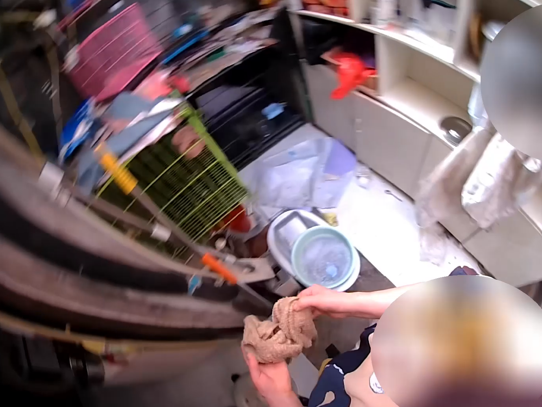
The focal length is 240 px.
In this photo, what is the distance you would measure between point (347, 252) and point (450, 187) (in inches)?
26.36

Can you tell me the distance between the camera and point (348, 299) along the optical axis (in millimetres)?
414

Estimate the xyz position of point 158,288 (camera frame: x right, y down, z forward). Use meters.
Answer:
(-0.305, 0.222, 0.568)

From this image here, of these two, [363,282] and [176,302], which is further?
[363,282]

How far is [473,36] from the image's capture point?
425 mm

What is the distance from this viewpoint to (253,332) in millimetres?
457

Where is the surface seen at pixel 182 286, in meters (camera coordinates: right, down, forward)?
(-0.275, 0.249, 0.674)

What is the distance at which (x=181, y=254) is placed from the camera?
2.873 ft

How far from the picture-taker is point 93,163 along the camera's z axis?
556 mm

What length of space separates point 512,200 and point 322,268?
1035 millimetres

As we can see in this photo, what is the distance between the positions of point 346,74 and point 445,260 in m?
1.224

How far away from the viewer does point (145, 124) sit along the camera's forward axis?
0.598 metres

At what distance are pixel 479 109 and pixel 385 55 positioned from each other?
504 mm

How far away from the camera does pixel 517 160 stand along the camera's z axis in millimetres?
443

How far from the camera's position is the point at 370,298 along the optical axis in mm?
401

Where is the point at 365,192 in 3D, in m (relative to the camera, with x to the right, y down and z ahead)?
(0.634, -0.075, 1.552)

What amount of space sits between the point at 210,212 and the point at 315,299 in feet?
2.041

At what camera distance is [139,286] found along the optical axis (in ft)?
1.659

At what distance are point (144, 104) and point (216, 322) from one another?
80.0 cm
